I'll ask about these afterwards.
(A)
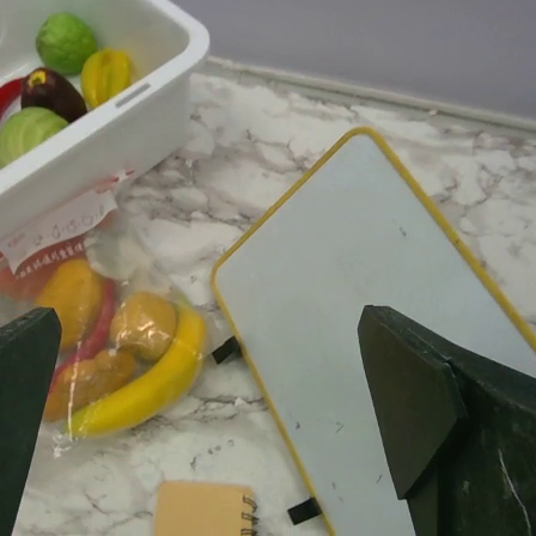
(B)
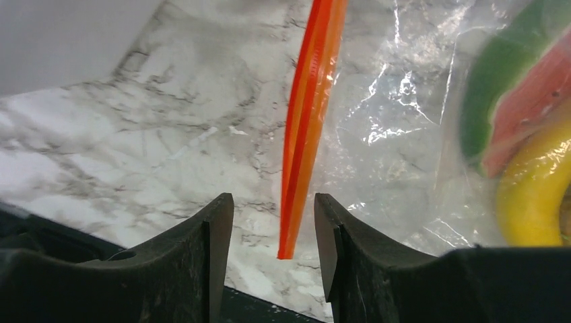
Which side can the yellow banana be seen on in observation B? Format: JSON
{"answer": "right"}
